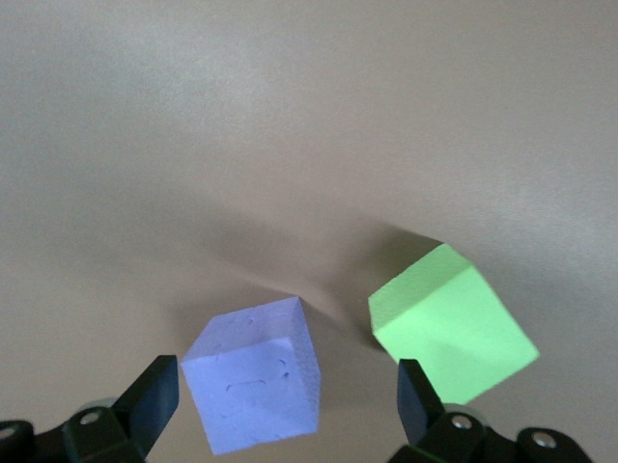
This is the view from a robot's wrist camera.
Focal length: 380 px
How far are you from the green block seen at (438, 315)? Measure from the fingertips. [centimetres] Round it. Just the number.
8
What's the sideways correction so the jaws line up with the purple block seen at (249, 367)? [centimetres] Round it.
left 2
